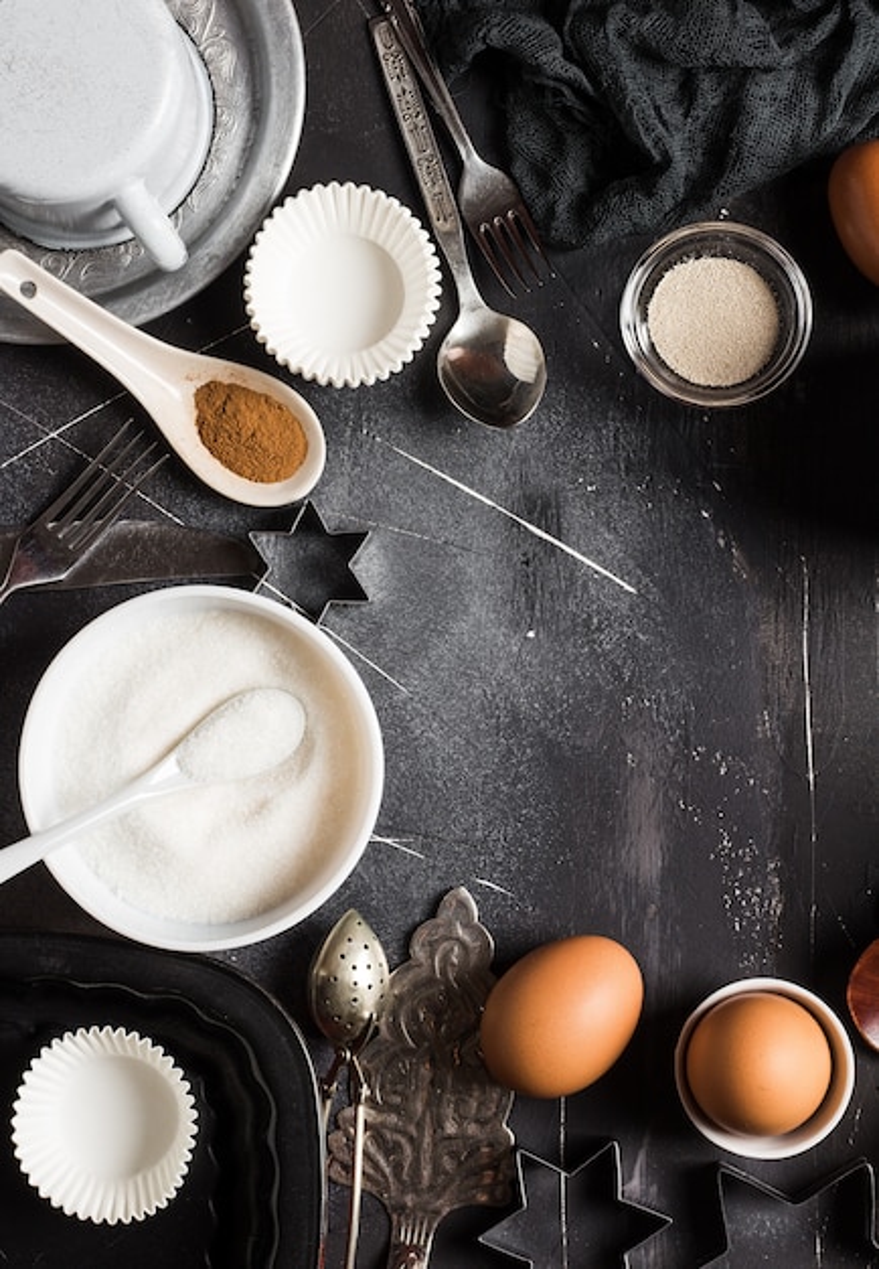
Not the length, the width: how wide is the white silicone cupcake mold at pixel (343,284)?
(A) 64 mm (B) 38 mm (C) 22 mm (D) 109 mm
A
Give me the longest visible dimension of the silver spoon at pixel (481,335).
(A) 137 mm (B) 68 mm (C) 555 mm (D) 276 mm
A
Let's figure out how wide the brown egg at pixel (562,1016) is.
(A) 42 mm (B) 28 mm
A
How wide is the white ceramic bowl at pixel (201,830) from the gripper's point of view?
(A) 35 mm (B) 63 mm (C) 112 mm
C
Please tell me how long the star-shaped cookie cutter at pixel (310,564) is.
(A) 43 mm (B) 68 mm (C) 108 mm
A
